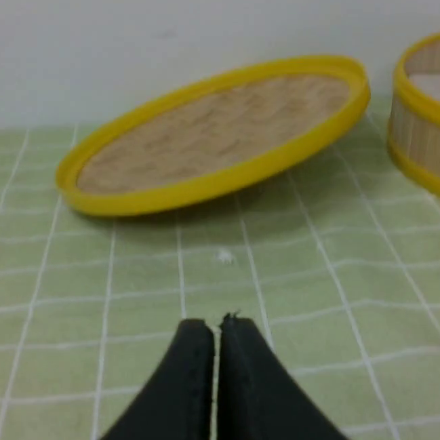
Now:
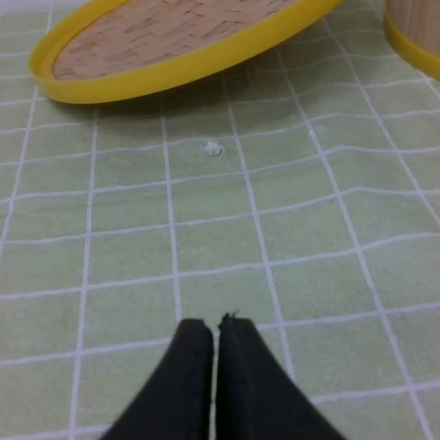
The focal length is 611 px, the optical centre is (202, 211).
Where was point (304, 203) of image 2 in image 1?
[314, 313]
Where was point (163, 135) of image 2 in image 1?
[178, 244]
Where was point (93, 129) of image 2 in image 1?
[111, 238]
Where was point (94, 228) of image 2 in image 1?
[110, 334]
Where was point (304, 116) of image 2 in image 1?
[313, 229]
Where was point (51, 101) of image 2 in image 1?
[73, 211]
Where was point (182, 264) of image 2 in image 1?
hidden
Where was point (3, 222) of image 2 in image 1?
[23, 326]
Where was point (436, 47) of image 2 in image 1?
[436, 168]
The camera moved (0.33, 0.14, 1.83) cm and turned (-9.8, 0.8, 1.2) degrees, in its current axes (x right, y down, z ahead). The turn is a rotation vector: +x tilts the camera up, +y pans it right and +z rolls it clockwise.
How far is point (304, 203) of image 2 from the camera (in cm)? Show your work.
Same point in image 1: (314, 313)
Lens distortion: small
Without the rotation = (314, 313) rotated by (9.8, -0.8, -1.2) degrees = (305, 205)
Shift in y = 205 - 203 = 2 px, too small to triangulate
Depth ≈ 34.9 cm
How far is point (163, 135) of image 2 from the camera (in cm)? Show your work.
Same point in image 1: (178, 244)
Lens distortion: small
Without the rotation = (178, 244) rotated by (9.8, -0.8, -1.2) degrees = (169, 140)
Shift in x = 169 - 163 = 6 px, too small to triangulate
Depth ≈ 41.2 cm
